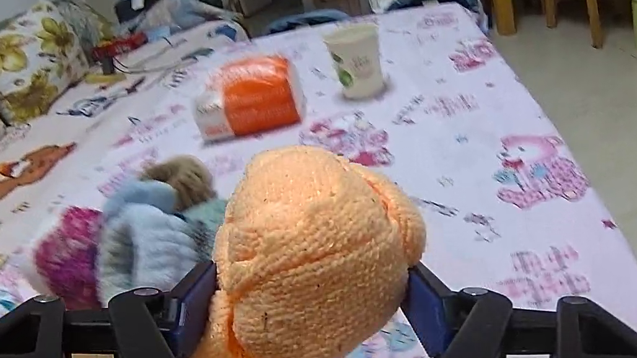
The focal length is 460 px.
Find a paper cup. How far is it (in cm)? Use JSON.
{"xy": [352, 45], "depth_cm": 47.9}
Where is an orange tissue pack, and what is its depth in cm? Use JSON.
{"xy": [252, 95], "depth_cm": 47.4}
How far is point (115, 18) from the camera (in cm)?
247.3
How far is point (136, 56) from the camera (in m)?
1.624
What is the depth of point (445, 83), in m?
0.477
